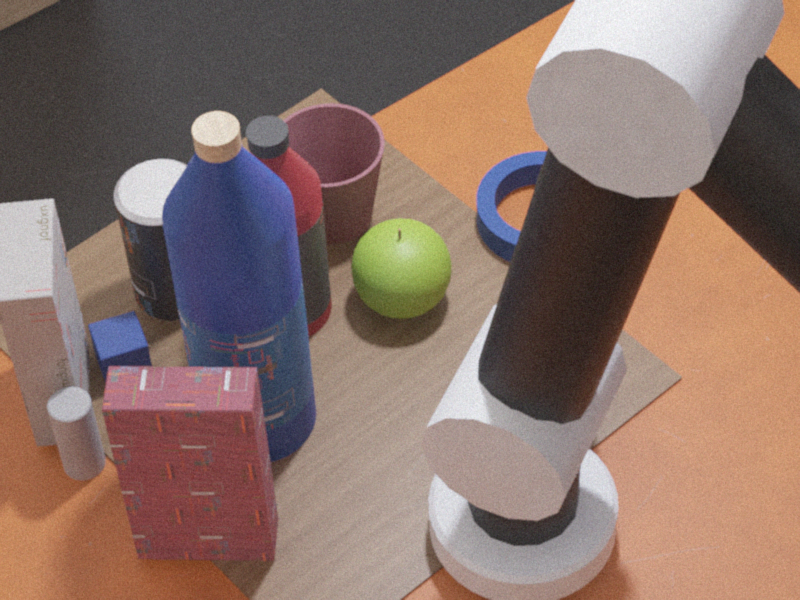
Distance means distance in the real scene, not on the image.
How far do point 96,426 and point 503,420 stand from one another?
1.133 feet

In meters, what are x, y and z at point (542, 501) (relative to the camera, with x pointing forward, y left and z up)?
(1.353, -0.093, -0.131)

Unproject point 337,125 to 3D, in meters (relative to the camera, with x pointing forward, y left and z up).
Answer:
(1.663, 0.050, 0.139)

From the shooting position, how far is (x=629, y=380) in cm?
157.4

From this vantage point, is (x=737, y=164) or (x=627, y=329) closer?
(x=737, y=164)

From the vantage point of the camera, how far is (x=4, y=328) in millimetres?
1444

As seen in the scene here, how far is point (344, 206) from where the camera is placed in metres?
1.625

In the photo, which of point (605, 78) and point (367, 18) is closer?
point (605, 78)

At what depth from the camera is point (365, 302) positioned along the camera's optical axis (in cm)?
160.0

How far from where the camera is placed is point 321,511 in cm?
150.9

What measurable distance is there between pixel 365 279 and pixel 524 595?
283 mm

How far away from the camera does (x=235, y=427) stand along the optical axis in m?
1.358

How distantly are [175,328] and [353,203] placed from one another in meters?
0.169

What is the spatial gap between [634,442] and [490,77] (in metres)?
0.397

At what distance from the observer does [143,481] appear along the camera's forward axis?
4.628 feet

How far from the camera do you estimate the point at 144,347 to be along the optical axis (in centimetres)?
156.5

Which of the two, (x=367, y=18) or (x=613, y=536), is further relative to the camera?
(x=367, y=18)

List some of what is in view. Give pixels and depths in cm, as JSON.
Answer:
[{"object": "cup", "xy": [340, 158], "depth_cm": 168.5}]
